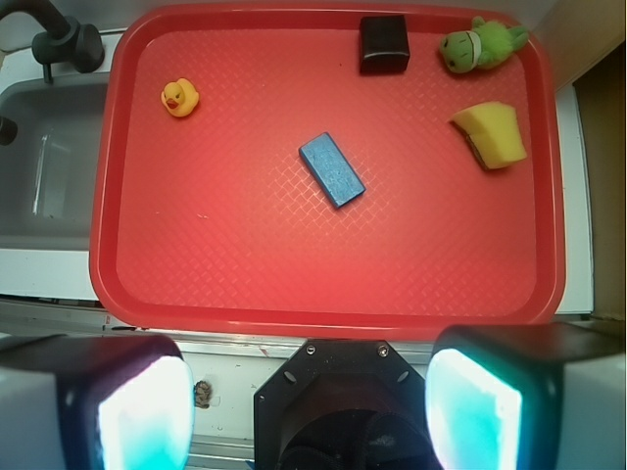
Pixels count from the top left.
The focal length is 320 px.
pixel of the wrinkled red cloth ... not in this picture
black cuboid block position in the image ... [383, 43]
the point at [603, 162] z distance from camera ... 26.4 cm
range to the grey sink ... 31.8 cm
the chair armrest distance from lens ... no chair armrest in view
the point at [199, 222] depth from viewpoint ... 28.9 cm
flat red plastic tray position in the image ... [323, 284]
